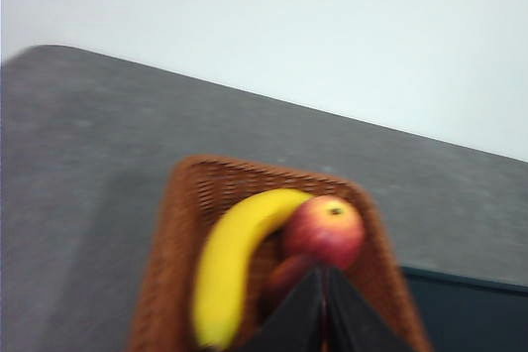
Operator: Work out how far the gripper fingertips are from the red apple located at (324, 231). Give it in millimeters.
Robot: I'd put it at 250 millimeters.
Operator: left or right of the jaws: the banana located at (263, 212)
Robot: I'd say left.
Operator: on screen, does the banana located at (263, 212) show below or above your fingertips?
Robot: In the shot, the banana located at (263, 212) is above the fingertips.
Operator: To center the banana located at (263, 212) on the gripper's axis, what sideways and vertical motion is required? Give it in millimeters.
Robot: The sideways and vertical offset from the gripper's axis to the banana located at (263, 212) is 56 millimeters left and 101 millimeters down.
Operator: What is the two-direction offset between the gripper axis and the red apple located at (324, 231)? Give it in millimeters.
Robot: Shift 1 millimeter to the left and 105 millimeters down.
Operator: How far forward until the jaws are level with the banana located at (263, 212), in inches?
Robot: Something like 10.0 inches.
